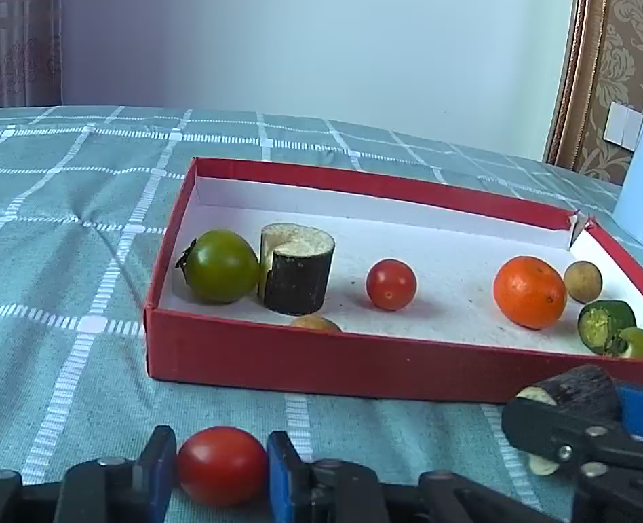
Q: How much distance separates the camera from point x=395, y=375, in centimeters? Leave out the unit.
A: 20
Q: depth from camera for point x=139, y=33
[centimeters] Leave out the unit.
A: 113
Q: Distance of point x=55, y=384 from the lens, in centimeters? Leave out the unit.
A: 17
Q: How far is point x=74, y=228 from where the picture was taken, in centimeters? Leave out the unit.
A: 29
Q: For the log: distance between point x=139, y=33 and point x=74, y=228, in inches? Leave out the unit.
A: 41
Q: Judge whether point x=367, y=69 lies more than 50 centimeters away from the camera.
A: yes
